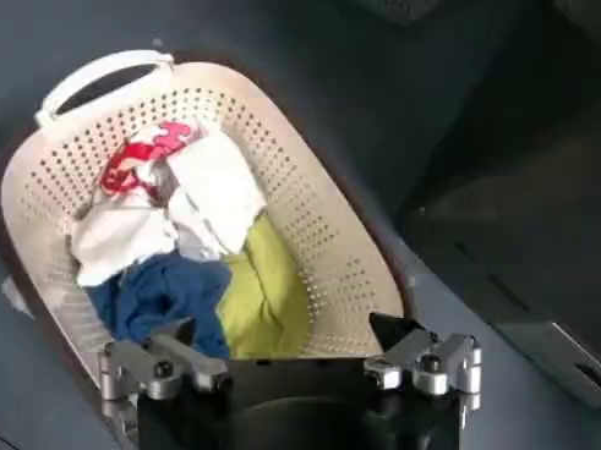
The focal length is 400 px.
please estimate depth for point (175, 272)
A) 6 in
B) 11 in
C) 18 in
C
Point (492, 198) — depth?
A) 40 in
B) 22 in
B
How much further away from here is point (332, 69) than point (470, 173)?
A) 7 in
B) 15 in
A
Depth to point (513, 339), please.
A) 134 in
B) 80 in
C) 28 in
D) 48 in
C
